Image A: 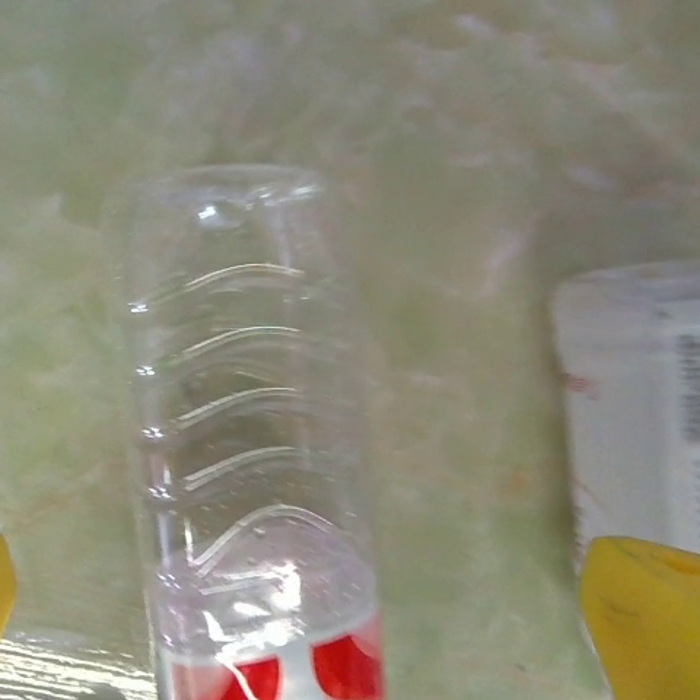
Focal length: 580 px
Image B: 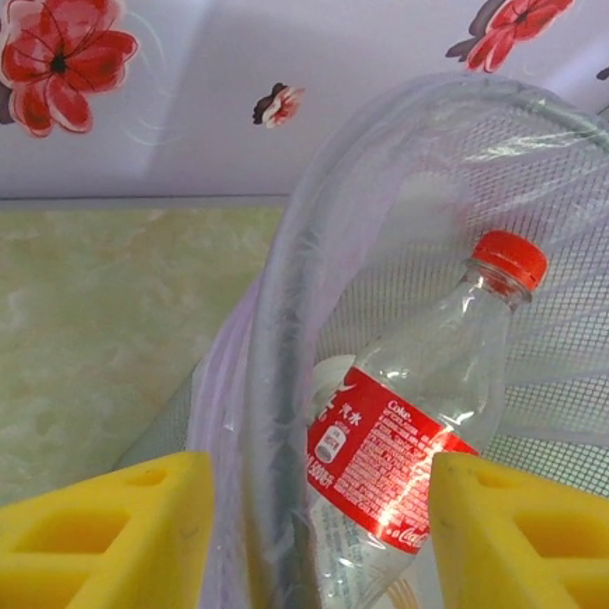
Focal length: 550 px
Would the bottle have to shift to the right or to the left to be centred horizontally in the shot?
Left.
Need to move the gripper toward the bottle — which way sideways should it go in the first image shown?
Left.
